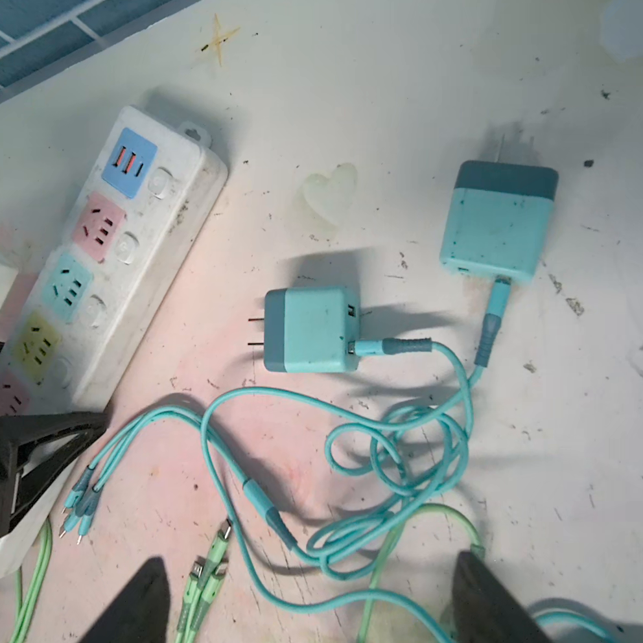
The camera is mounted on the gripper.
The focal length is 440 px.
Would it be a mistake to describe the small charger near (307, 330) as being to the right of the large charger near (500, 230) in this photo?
yes
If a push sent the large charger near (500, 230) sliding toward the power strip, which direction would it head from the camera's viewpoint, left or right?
left
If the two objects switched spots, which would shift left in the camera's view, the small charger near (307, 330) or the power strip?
the small charger
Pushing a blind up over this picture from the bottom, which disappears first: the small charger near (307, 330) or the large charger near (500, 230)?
the small charger
